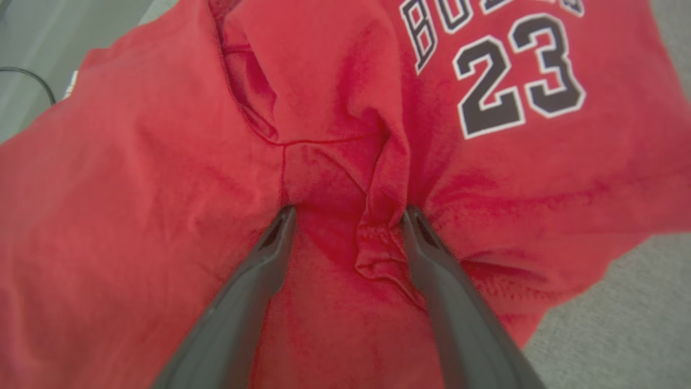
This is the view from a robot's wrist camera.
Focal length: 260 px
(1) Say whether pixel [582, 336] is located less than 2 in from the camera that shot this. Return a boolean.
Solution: false
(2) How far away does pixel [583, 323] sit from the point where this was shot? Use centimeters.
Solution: 10 cm
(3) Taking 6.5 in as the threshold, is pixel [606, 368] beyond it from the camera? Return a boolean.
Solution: false
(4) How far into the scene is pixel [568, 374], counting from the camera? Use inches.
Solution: 4 in
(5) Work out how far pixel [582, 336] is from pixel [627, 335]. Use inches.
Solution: 1 in
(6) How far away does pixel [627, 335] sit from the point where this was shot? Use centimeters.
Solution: 10 cm
